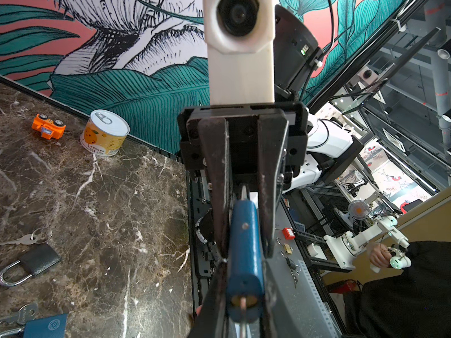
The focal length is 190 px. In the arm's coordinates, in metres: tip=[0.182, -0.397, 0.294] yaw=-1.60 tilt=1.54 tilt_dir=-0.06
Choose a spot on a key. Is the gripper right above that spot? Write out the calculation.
Key: pixel (26, 240)
Spot straight below the gripper: (241, 272)
Error right in the picture ≈ -0.153 m
Error up in the picture ≈ 0.123 m
Picture right, in the arm's axes = (cos(yaw), sin(yaw)) = (cos(-1.60), sin(-1.60)) = (-0.029, -1.000)
Picture up, in the arm's axes = (-sin(yaw), cos(yaw)) = (1.000, -0.029)
Move = error right × picture right + error up × picture up = -0.153 × (-0.029, -1.000) + 0.123 × (1.000, -0.029) = (0.127, 0.149) m
Goal = tip + move = (0.182, -0.397) + (0.127, 0.149) = (0.309, -0.248) m
Distance to move = √(0.127² + 0.149²) = 0.196 m
Lined up (within 0.02 m)? 0.196 ≥ 0.02, so no
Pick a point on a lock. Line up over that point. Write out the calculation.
Lock: pixel (41, 258)
Spot straight below the gripper: (241, 272)
Error right in the picture ≈ -0.121 m
Error up in the picture ≈ 0.105 m
Picture right, in the arm's axes = (cos(yaw), sin(yaw)) = (cos(-1.60), sin(-1.60)) = (-0.029, -1.000)
Picture up, in the arm's axes = (-sin(yaw), cos(yaw)) = (1.000, -0.029)
Move = error right × picture right + error up × picture up = -0.121 × (-0.029, -1.000) + 0.105 × (1.000, -0.029) = (0.109, 0.118) m
Goal = tip + move = (0.182, -0.397) + (0.109, 0.118) = (0.291, -0.279) m
Distance to move = √(0.109² + 0.118²) = 0.161 m
Lined up to begin with (within 0.02 m)? 0.161 ≥ 0.02, so no
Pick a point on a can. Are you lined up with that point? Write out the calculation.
Can: pixel (106, 130)
Spot straight below the gripper: (241, 272)
Error right in the picture ≈ -0.187 m
Error up in the picture ≈ 0.320 m
Picture right, in the arm's axes = (cos(yaw), sin(yaw)) = (cos(-1.60), sin(-1.60)) = (-0.029, -1.000)
Picture up, in the arm's axes = (-sin(yaw), cos(yaw)) = (1.000, -0.029)
Move = error right × picture right + error up × picture up = -0.187 × (-0.029, -1.000) + 0.320 × (1.000, -0.029) = (0.325, 0.178) m
Goal = tip + move = (0.182, -0.397) + (0.325, 0.178) = (0.507, -0.219) m
Distance to move = √(0.325² + 0.178²) = 0.371 m
Lined up (within 0.02 m)? 0.371 ≥ 0.02, so no
